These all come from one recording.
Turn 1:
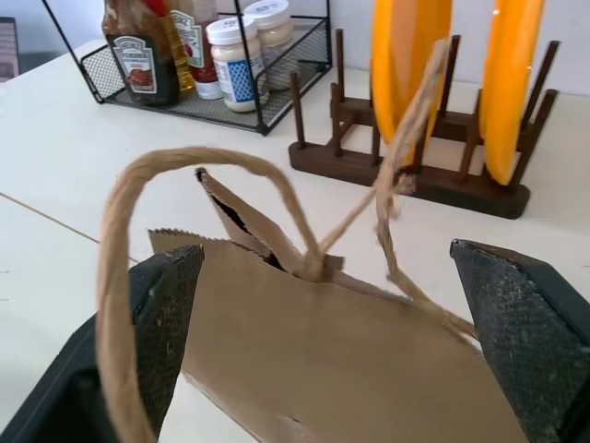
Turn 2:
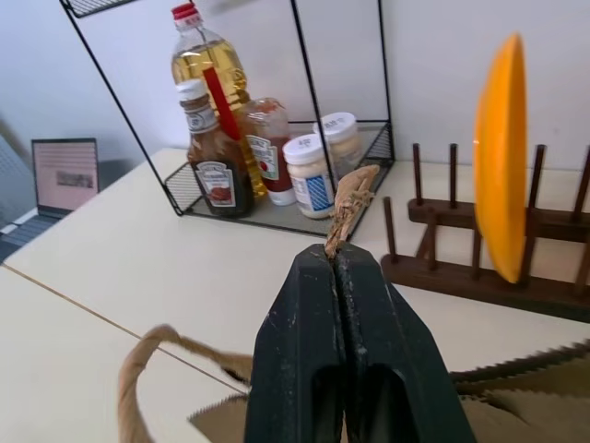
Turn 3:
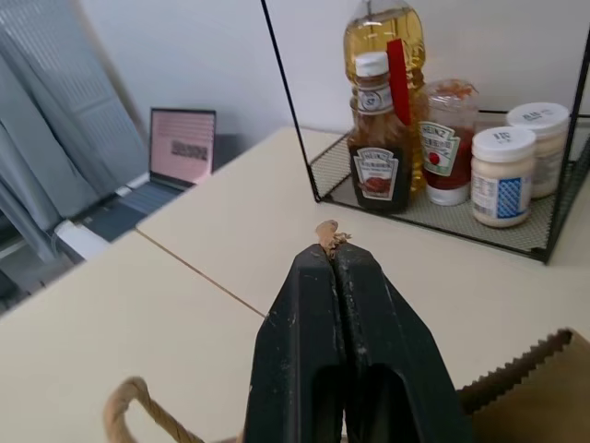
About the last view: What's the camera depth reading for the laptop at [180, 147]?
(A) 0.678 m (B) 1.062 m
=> B
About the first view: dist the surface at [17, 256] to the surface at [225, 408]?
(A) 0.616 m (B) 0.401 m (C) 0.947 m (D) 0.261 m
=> D
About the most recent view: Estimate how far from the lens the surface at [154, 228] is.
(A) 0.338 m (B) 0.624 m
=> B
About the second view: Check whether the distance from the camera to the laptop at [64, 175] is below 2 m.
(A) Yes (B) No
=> A
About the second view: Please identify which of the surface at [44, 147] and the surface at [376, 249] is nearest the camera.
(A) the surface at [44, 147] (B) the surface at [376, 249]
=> B
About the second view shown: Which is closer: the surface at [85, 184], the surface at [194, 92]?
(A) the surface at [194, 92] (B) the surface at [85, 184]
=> A
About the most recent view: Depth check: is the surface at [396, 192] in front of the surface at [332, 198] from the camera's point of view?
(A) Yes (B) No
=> A
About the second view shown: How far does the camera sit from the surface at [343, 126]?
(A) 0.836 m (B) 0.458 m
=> B
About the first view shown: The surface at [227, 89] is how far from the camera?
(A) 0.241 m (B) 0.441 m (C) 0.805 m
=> B
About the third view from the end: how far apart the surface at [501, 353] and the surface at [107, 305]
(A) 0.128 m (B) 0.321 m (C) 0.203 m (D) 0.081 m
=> D
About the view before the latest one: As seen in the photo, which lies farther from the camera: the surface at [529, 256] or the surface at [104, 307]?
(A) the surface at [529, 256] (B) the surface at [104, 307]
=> B
